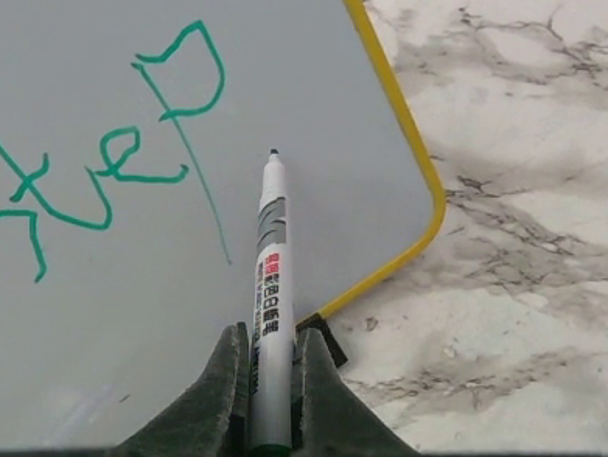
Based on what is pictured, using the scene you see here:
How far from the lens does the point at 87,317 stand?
24.8 cm

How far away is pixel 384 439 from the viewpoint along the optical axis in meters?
0.084

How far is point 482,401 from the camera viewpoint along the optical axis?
0.893ft

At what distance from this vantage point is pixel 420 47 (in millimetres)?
376

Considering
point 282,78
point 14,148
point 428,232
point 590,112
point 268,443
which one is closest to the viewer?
point 268,443

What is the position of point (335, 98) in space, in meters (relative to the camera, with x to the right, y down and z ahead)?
(0.012, -0.050, 0.240)

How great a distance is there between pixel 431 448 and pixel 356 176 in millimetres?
126

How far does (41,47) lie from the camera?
196 millimetres

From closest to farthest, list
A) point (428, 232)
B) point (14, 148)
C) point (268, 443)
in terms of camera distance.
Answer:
point (268, 443)
point (14, 148)
point (428, 232)

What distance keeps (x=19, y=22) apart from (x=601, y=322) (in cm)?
26.0

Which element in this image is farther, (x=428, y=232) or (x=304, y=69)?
(x=428, y=232)

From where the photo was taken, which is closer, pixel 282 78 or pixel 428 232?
pixel 282 78

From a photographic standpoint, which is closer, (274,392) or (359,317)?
(274,392)

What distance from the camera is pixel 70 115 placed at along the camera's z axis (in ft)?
0.685

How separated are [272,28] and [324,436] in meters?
0.169

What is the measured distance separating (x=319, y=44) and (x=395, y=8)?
0.628 ft

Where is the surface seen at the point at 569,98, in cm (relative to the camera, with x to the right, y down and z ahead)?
(14.3, -7.0, 33.1)

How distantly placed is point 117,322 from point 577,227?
0.220 metres

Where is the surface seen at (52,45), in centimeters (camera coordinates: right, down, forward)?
(-8.0, -5.8, 19.7)

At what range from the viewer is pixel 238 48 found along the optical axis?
218 millimetres

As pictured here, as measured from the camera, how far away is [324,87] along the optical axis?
236mm

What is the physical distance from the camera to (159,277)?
25.1 centimetres

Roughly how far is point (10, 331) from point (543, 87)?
29.2cm
